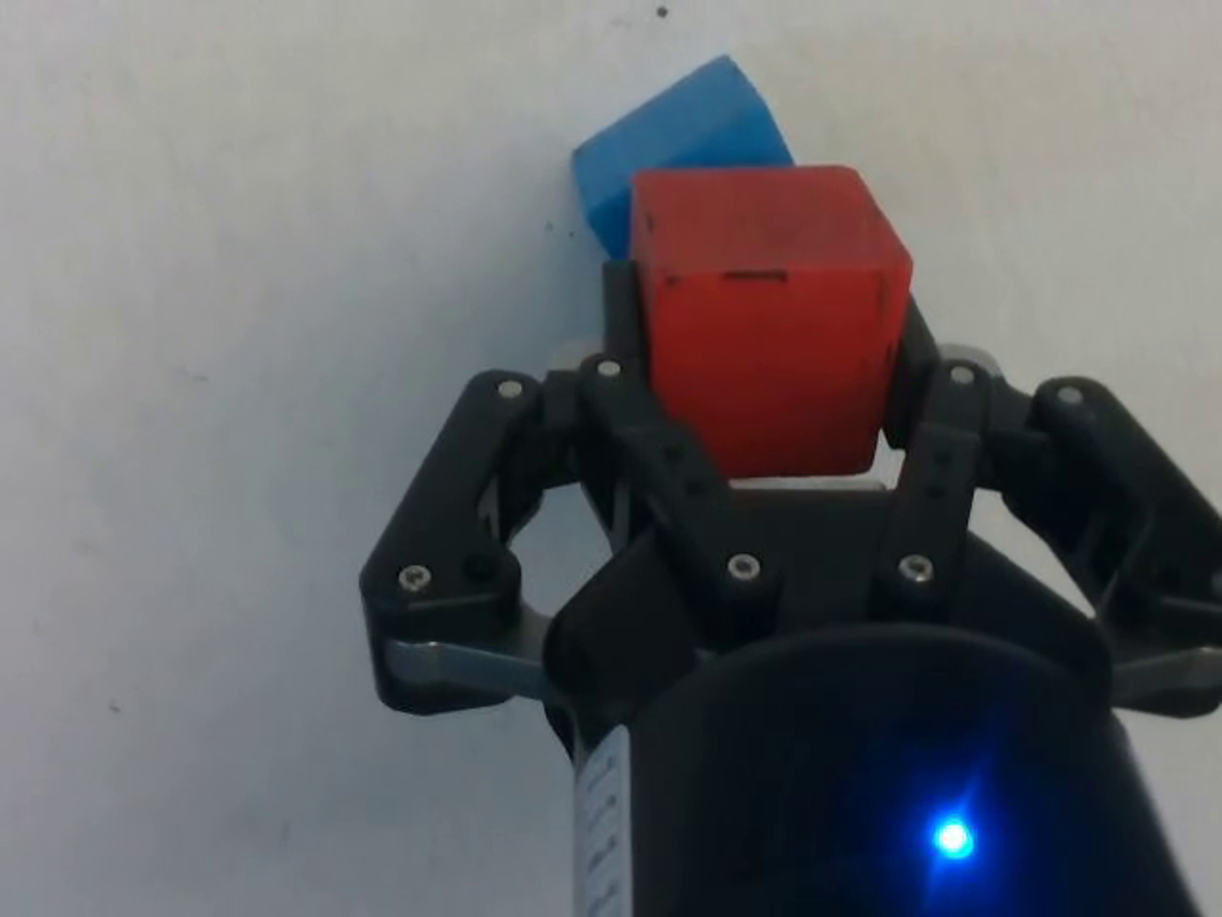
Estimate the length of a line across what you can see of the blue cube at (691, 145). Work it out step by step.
Real size ≈ 4.9 cm
Opposite edges: (583, 206), (765, 105)
Size in the image = √((765 - 583)² + (206 - 105)²) = 208 px
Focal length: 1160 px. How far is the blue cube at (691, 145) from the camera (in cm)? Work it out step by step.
Depth = focal length · real size / size in the image = 1160 · 4.9 / 208 = 27.3 cm
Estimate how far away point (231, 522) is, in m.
0.372
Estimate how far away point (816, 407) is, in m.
0.201
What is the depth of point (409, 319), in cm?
34.1
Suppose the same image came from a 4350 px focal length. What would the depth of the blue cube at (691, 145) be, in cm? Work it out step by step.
Depth = focal length · real size / size in the image = 4350 · 4.9 / 208 = 102.5 cm
